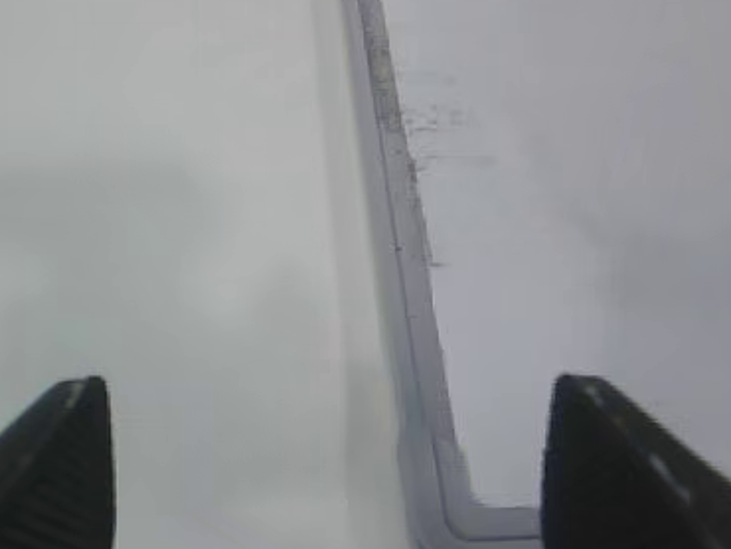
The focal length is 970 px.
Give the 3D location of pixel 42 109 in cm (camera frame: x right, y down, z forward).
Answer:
(-14.0, -7.1, 41.1)

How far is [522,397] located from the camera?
0.338 m

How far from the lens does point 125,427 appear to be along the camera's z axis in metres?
0.333

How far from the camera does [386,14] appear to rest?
1.457 ft

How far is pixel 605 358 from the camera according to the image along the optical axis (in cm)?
34.9

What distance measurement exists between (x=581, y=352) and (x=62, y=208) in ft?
0.677

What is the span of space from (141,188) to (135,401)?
9.5 centimetres

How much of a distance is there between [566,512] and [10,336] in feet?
0.917

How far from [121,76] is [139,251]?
3.84 inches

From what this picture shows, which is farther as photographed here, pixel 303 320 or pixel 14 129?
pixel 14 129

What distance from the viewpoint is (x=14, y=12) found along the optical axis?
0.444 metres

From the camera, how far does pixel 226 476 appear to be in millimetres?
325

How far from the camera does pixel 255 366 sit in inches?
13.72

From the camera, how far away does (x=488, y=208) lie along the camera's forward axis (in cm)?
38.4

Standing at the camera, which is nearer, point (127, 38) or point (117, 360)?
point (117, 360)

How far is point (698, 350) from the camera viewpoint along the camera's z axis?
1.156ft

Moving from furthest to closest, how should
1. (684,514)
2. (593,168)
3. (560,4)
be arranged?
(560,4)
(593,168)
(684,514)

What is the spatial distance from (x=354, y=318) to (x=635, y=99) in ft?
0.531

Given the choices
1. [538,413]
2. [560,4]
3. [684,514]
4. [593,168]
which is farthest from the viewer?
[560,4]

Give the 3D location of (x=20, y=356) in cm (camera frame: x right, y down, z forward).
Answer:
(-12.3, 2.9, 34.5)

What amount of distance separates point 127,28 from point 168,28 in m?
0.019

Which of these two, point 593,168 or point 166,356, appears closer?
point 166,356

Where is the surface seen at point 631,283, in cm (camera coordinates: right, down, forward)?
(9.8, 0.3, 36.7)
